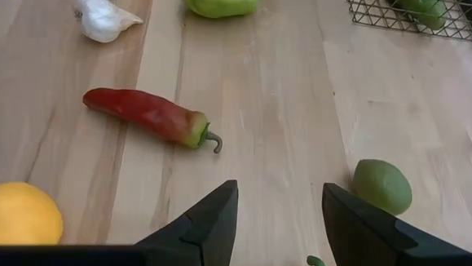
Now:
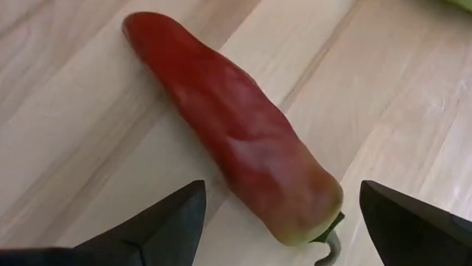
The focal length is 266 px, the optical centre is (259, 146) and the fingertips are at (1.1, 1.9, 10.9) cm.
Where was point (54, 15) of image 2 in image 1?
[59, 121]
